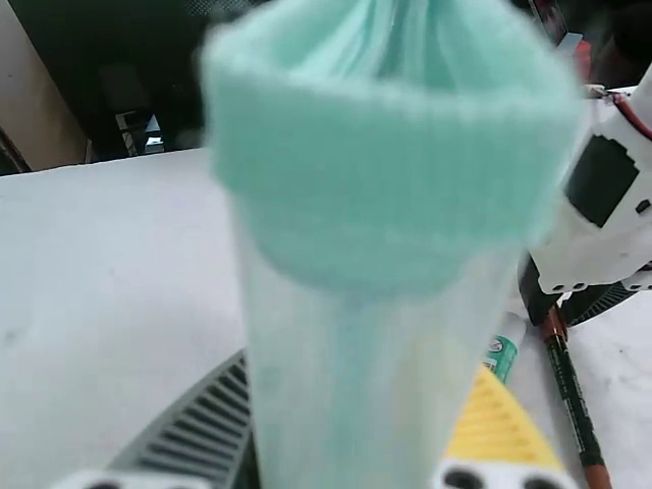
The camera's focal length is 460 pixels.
How far back is the spot at x=90, y=48 relative to the spot at x=168, y=339, as seen by the camera? [mm] A rough figure will do.
762
In this image, is the spot at x=568, y=444 over 400 millimetres away from the camera? (yes/no)
no
What is the distance between the camera and the spot at x=52, y=307? [mm] A rough figure will do.
306
please estimate depth for the spot at x=526, y=388
[mm] A rough figure will do.
250
